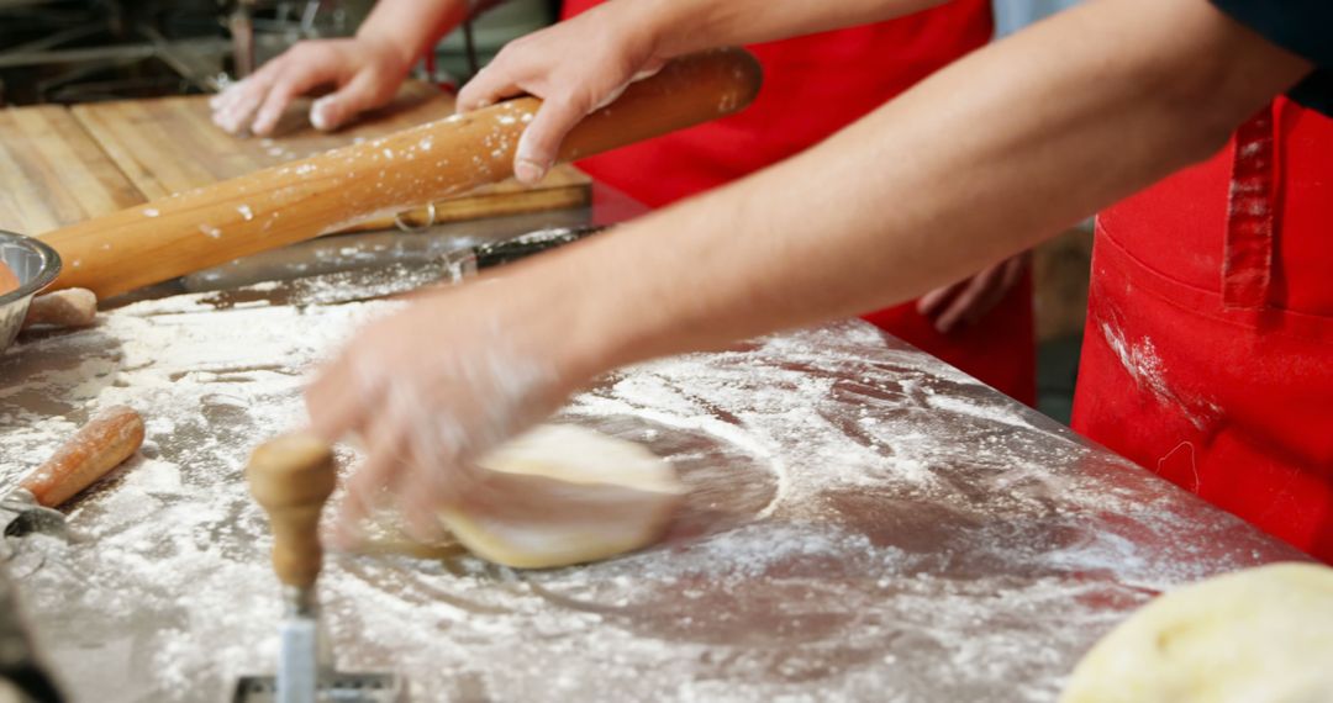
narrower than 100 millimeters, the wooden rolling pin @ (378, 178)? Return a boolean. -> true
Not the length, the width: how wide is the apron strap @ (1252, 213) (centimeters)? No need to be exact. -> 3 centimeters
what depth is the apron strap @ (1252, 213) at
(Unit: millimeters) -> 1322 millimeters
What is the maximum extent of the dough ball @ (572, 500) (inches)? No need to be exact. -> 5 inches
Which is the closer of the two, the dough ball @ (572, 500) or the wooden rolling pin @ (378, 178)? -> the dough ball
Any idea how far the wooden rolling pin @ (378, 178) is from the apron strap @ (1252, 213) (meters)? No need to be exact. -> 0.62 meters
